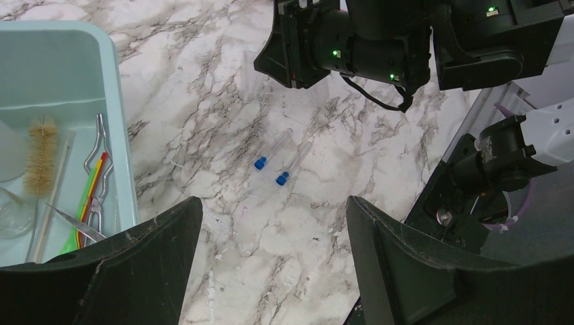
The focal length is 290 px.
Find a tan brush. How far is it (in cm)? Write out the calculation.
Position in the image: (38, 177)
Endpoints: (32, 246), (45, 119)
Size in the image = sqrt((45 - 32)^2 + (246 - 119)^2) = 128 px
True size: about 14.8 cm
Depth = focal length * true size / size in the image = 290 * 14.8 / 128 = 33.5 cm
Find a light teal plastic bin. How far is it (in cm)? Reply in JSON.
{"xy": [58, 59], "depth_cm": 29.4}
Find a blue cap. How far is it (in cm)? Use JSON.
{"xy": [281, 179], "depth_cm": 41.5}
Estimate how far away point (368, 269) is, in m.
0.113
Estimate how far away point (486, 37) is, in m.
0.209
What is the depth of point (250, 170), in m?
0.418
